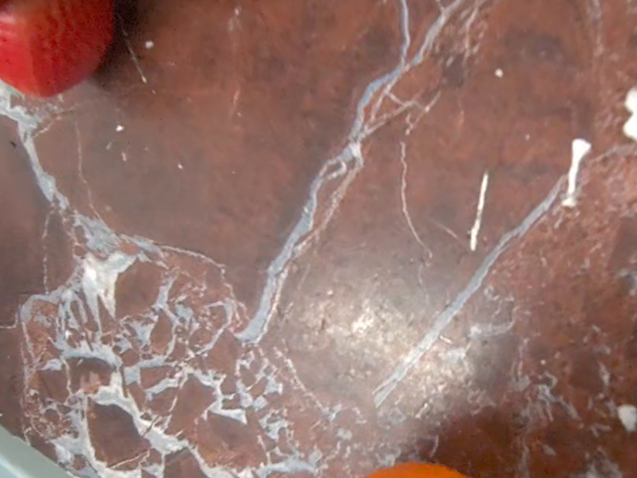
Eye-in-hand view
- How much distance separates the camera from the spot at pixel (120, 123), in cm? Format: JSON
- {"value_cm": 16.9}
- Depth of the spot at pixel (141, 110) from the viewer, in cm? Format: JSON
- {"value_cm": 16.4}
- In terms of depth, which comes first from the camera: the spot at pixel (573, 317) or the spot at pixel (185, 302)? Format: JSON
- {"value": "spot at pixel (573, 317)"}
